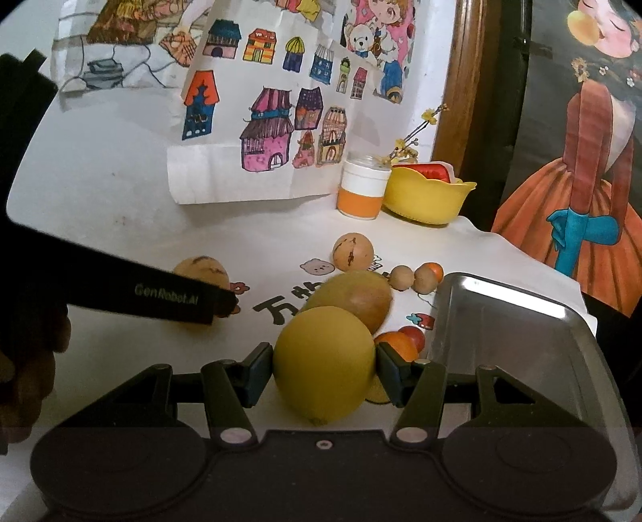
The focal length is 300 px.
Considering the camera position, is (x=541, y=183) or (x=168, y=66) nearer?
(x=168, y=66)

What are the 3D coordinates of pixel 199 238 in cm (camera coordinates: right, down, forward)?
(-14.4, -4.6, 32.5)

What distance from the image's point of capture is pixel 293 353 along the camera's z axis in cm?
12.1

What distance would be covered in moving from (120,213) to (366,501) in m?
0.31

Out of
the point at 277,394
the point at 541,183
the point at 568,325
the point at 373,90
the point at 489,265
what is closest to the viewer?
the point at 277,394

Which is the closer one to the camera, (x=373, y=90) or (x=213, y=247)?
(x=213, y=247)

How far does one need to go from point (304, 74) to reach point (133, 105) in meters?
0.22

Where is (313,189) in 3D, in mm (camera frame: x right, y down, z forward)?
(-16, -138, 455)

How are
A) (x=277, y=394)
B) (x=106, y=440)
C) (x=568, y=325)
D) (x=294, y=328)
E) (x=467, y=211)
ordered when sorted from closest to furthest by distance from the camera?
(x=106, y=440)
(x=294, y=328)
(x=277, y=394)
(x=568, y=325)
(x=467, y=211)

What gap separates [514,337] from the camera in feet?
0.82

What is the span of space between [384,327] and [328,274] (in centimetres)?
9.0

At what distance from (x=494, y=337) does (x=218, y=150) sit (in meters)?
0.35

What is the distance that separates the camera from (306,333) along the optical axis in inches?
4.89

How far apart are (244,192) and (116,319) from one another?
0.722 feet

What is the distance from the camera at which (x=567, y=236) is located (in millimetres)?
645

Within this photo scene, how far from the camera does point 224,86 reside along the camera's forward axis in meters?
0.27

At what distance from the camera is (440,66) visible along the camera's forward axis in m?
0.54

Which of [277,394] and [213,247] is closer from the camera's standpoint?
[277,394]

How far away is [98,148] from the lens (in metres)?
0.20

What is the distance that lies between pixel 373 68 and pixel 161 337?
1.687 ft

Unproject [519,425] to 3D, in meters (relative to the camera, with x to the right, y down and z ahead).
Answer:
(0.044, 0.033, 0.052)

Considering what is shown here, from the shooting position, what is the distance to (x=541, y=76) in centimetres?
52.9

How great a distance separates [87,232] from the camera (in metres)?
0.22
